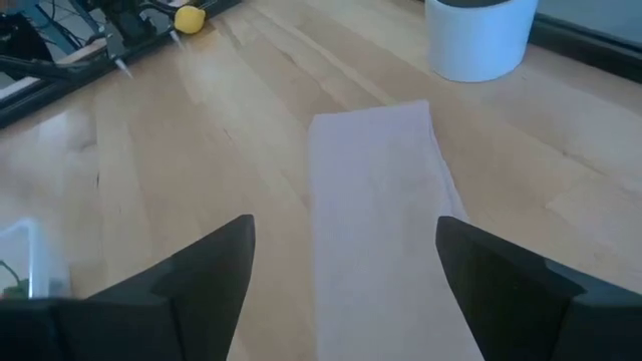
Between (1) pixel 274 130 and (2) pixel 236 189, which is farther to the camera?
(1) pixel 274 130

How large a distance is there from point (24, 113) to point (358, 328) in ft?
2.205

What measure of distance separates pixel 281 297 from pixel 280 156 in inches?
5.63

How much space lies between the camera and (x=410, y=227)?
24.0 centimetres

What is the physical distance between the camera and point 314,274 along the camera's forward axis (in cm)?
24.2

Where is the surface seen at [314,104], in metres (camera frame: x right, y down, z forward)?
(-0.011, -0.085, 0.367)

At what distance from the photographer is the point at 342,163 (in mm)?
287

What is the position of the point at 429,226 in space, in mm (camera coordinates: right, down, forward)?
(76, 33, 236)

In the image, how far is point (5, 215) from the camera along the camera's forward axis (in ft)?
1.304

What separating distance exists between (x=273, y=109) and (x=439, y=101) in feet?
0.601

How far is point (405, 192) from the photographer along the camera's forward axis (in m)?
0.258

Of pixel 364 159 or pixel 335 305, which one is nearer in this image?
pixel 335 305

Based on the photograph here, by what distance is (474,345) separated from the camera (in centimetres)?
18.7

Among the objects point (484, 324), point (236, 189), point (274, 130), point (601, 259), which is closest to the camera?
point (484, 324)

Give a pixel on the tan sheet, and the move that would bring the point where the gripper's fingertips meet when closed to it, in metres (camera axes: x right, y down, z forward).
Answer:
[376,201], offset (0.031, -0.002, 0.151)

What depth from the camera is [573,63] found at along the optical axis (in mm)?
301

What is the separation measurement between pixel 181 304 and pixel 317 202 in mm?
215

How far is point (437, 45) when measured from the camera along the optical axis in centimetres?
31.7
